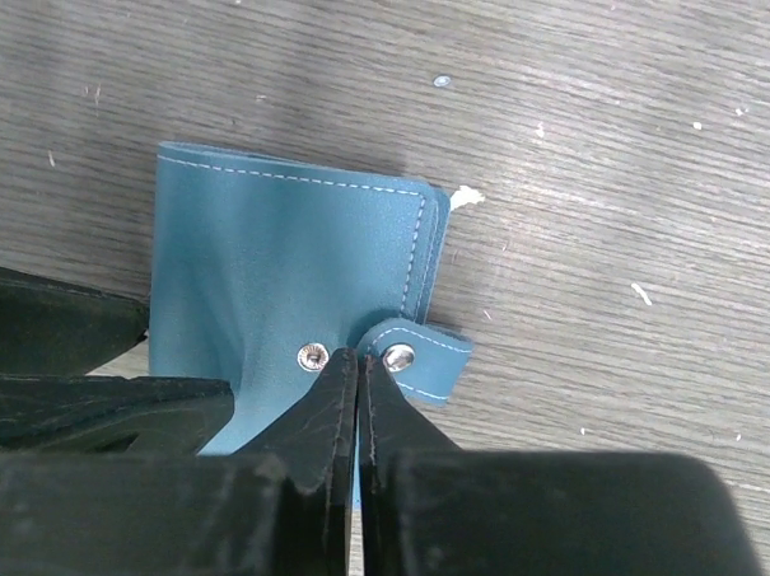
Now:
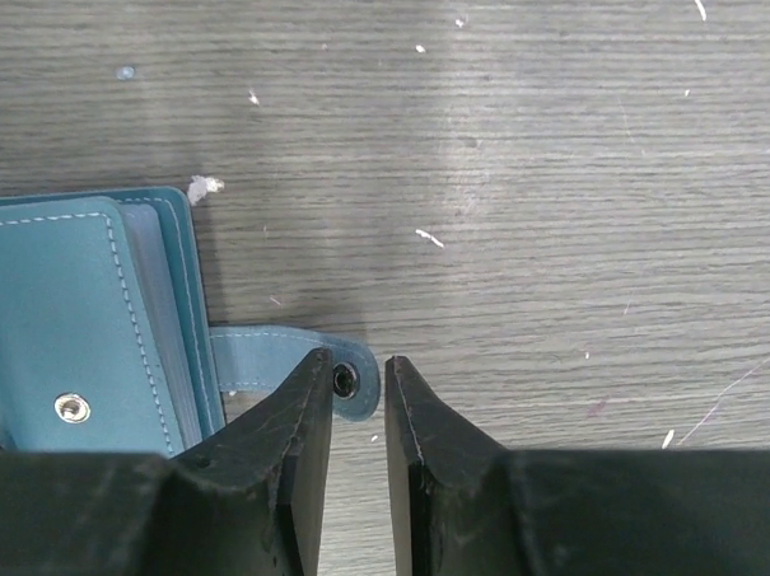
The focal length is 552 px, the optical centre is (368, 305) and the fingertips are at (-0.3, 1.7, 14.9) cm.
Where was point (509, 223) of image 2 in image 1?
[715, 298]
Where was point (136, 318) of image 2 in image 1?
[407, 295]
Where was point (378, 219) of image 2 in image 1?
[604, 265]
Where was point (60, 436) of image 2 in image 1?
[292, 382]
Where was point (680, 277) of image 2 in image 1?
out of view
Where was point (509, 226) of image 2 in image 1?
[714, 302]
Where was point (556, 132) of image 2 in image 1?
out of view
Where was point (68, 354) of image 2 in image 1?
[331, 311]
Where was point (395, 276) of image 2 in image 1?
[598, 320]
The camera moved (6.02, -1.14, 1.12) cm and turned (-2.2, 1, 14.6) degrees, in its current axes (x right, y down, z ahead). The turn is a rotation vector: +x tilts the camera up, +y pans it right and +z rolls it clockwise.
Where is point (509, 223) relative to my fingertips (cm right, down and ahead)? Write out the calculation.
In image 1: (715, 298)
Lens distortion: small
Corrected for the turn = (715, 298) rotated by (2.2, -1, -14.6) degrees = (688, 192)
Disparity in x = 688 − 509 = 179 px
Pixels from centre = 688 − 368 = 320 px
Depth = (focal length × move right − pixels from centre × move ahead) ÷ disparity = (552 × 6.02 − 320 × 1.12) ÷ 179 = (3323.04 − 358.4) ÷ 179 = 2964.64 ÷ 179 = 16.6 cm
Right of the camera = (x − centre x) × depth ÷ focal length = (509 − 368) × 16.6 ÷ 552 = 4.2 cm
Down from the camera = (y − centre y) × depth ÷ focal length = (223 − 305) × 16.6 ÷ 552 = -2.5 cm
Offset = (right, down, depth) − fingertips = (4.2, -2.5, 16.6) − (-0.3, 1.7, 14.9) = (4.5, -4.2, 1.7) cm
Between the fingers? no
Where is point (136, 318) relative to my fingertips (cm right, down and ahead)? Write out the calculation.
In image 1: (407, 295)
Lens distortion: small
Corrected for the turn = (407, 295) rotated by (2.2, -1, -14.6) degrees = (391, 266)
Disparity in x = 391 − 136 = 255 px
Pixels from centre = 391 − 368 = 23 px
Depth = (focal length × move right − pixels from centre × move ahead) ÷ disparity = (552 × 6.02 − 23 × 1.12) ÷ 255 = (3323.04 − 25.76) ÷ 255 = 3297.28 ÷ 255 = 12.9 cm
Right of the camera = (x − centre x) × depth ÷ focal length = (136 − 368) × 12.9 ÷ 552 = -5.4 cm
Down from the camera = (y − centre y) × depth ÷ focal length = (318 − 305) × 12.9 ÷ 552 = 0.3 cm
Offset = (right, down, depth) − fingertips = (-5.4, 0.3, 12.9) − (-0.3, 1.7, 14.9) = (-5.1, -1.4, -2.0) cm
Between the fingers? no
